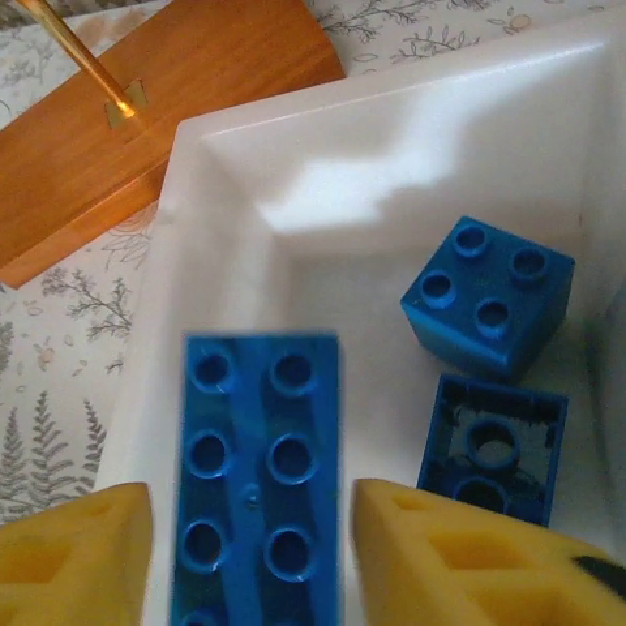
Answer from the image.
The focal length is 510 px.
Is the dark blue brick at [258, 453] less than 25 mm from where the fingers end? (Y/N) Y
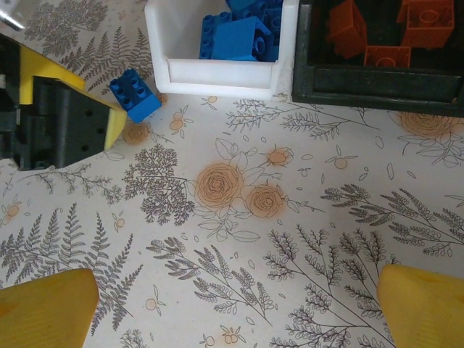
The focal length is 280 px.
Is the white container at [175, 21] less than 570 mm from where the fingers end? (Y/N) Y
